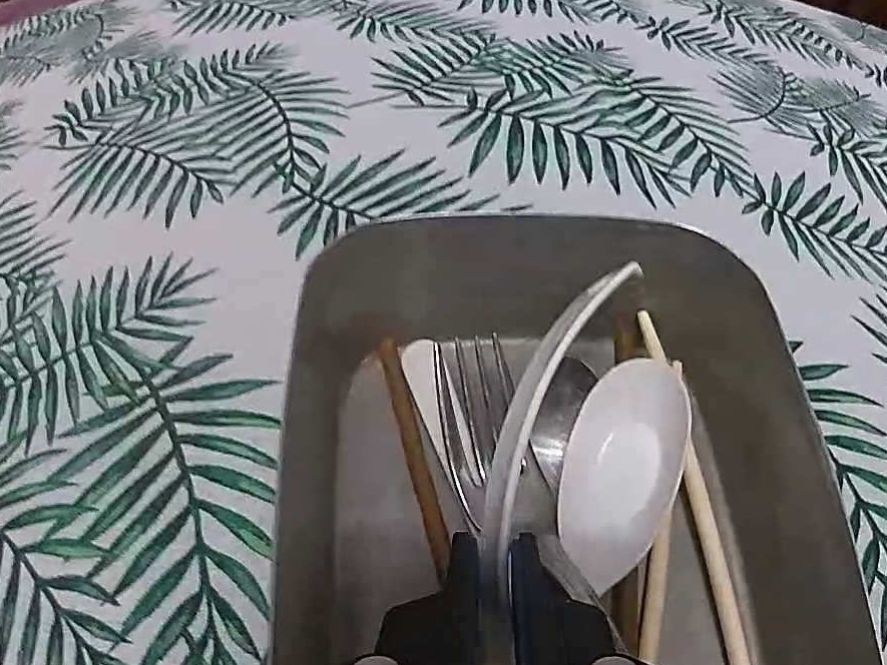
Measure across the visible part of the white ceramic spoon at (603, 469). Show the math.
Real size: about 3.3 cm
Edge pixels: (561, 458), (677, 488)
Size in pixels = sqrt((677 - 561)^2 + (488 - 458)^2) = 120 px
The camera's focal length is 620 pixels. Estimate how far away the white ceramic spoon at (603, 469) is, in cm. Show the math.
Distance = focal length * real size / size in pixels = 620 * 3.3 / 120 = 17.1 cm
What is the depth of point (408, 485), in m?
0.174
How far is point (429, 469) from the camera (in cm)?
17.7
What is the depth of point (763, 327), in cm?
15.7
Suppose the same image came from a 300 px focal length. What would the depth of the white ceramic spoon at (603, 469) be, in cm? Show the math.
Distance = focal length * real size / size in pixels = 300 * 3.3 / 120 = 8.2 cm
